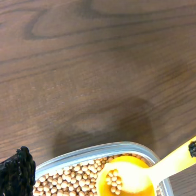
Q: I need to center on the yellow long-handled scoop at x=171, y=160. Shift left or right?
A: right
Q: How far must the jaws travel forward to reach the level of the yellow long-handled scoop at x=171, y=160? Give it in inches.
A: approximately 2.3in
